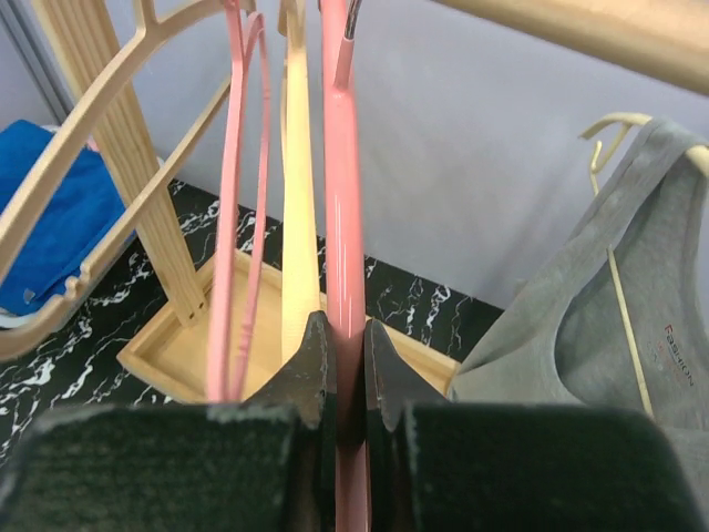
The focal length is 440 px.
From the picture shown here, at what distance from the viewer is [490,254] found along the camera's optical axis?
0.68m

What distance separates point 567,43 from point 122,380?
66.1cm

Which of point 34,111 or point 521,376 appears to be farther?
point 34,111

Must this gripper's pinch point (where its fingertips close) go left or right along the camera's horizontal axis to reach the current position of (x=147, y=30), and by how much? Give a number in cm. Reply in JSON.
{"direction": "left", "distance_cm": 13.2}

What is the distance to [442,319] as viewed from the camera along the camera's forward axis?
0.73 meters

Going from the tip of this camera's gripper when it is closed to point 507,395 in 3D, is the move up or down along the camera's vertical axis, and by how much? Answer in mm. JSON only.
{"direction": "down", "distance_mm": 103}

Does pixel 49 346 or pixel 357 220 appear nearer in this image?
pixel 357 220

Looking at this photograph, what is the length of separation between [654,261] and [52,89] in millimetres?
934

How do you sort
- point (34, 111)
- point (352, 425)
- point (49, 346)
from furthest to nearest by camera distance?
1. point (34, 111)
2. point (49, 346)
3. point (352, 425)

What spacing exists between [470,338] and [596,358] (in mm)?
390

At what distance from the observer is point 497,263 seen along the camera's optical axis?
27.00 inches

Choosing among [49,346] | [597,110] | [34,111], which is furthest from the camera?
[34,111]

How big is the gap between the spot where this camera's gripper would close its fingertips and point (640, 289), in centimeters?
24.6

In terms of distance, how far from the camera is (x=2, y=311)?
1.815 feet

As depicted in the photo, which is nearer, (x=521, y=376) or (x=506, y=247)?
(x=521, y=376)

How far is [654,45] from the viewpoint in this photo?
163mm

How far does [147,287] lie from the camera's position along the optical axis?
2.325ft

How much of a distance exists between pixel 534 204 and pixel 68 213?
67.6 cm

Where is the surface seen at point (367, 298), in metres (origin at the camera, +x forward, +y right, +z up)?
(0.743, 0.014, -0.048)

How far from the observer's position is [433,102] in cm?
52.2

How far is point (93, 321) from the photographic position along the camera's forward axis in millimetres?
664

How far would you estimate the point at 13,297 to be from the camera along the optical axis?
0.56 meters

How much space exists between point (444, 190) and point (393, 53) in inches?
7.79

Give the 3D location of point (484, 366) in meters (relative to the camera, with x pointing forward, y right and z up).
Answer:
(0.499, 0.145, -0.110)

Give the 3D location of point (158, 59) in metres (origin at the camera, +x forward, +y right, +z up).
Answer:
(0.638, -0.297, 0.314)

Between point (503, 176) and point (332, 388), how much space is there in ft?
1.74

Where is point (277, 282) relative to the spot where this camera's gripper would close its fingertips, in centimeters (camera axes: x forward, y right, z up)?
(54.4, -12.8, 0.1)
